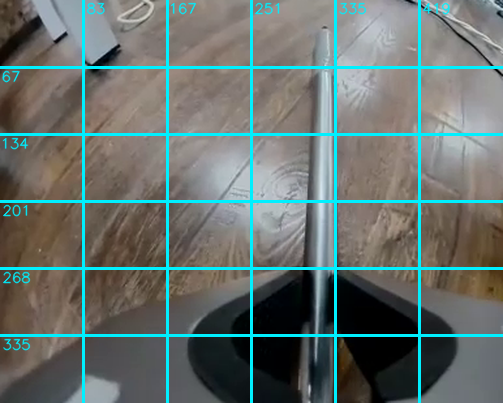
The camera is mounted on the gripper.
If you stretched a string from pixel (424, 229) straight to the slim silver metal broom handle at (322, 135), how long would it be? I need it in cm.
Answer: My estimate is 10.4 cm.
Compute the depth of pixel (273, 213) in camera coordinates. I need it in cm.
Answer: It's about 12.9 cm away.
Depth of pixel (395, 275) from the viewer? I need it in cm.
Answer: It's 10.0 cm away.
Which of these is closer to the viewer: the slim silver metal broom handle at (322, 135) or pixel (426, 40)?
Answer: Going with the slim silver metal broom handle at (322, 135).
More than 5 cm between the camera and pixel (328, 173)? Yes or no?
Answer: yes
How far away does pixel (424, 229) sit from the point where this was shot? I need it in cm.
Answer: Roughly 10.2 cm from the viewpoint.
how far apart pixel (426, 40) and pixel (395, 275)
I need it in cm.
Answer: I get 37.4 cm.
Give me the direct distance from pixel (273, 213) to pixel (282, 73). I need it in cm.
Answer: Approximately 14.2 cm.
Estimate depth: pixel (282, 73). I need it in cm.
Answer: 17.2 cm, roughly.
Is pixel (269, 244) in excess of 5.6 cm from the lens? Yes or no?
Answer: yes
